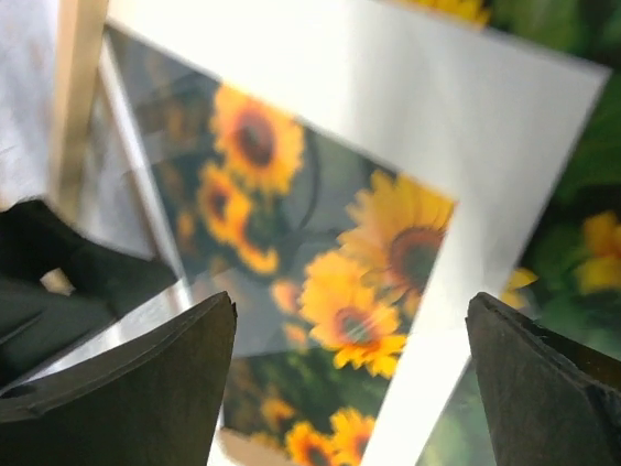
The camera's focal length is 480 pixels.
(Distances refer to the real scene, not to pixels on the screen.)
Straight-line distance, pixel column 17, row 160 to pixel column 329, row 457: 0.382 meters.
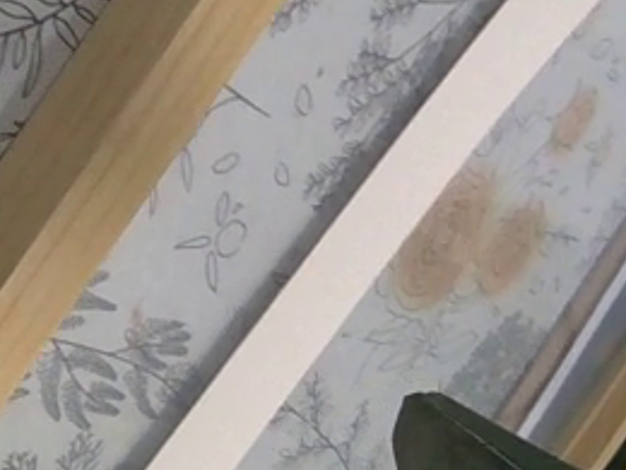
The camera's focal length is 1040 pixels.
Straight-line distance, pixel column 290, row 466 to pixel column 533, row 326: 0.116 meters.
